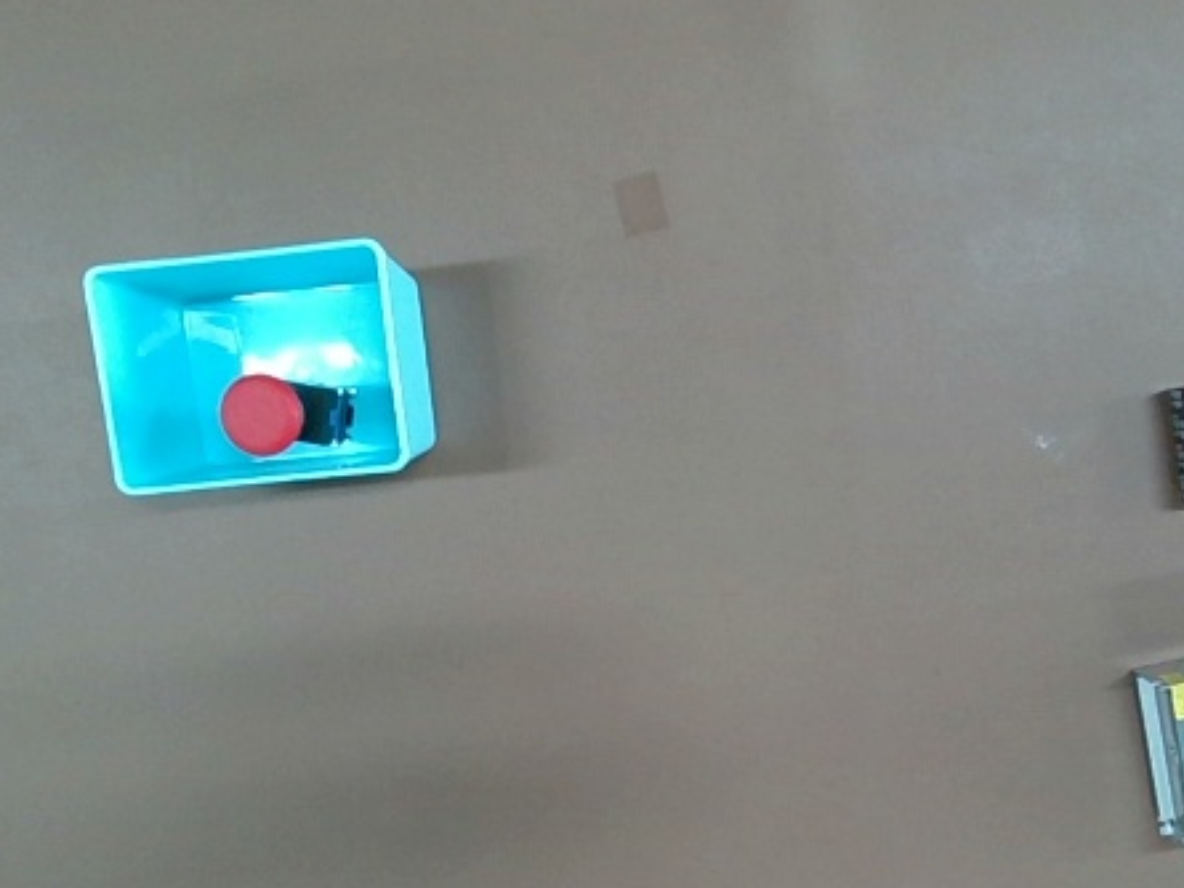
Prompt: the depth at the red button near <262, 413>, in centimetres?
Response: The depth is 47.8 centimetres.

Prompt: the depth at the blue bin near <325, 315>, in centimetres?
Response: The depth is 55.1 centimetres.

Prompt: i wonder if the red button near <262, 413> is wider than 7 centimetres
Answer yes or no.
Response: No.

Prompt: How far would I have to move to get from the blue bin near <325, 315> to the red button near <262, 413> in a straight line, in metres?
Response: Roughly 0.096 metres.

